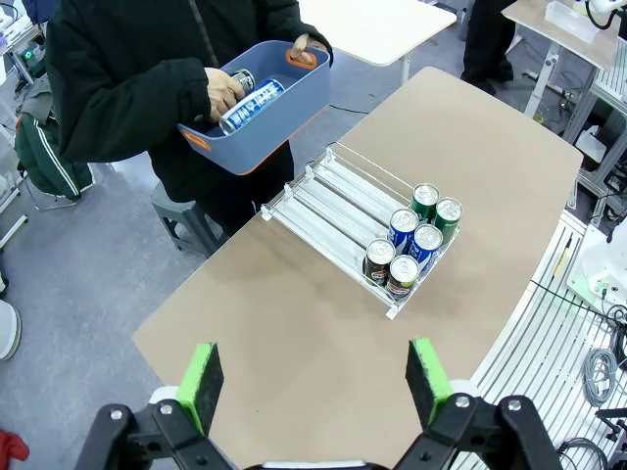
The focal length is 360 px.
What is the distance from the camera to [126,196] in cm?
204.4

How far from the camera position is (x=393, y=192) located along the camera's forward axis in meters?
0.82

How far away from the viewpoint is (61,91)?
1.527 feet

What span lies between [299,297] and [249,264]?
136 millimetres

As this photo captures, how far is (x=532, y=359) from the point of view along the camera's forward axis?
28.20 inches

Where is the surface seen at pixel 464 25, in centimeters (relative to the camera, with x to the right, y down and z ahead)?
(139.3, -195.8, 264.5)

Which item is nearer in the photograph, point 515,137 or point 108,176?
point 515,137

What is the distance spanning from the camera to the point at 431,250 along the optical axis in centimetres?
59.1

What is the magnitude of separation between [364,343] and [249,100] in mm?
501

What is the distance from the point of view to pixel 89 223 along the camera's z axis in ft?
6.46

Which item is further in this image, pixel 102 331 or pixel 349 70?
pixel 349 70

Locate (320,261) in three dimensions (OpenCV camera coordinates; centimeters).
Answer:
(1.4, 5.3, 75.3)

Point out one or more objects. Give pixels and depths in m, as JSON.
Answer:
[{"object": "dispenser", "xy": [338, 200], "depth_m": 0.816}, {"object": "blue can", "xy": [251, 107], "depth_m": 0.578}, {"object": "cans", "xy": [417, 242], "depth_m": 0.597}]

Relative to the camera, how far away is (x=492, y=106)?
3.077 feet

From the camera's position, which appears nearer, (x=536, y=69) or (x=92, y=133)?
(x=92, y=133)

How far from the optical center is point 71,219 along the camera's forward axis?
2.00 meters

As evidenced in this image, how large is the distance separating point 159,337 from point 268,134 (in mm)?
490

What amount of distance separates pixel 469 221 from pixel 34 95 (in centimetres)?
222.2
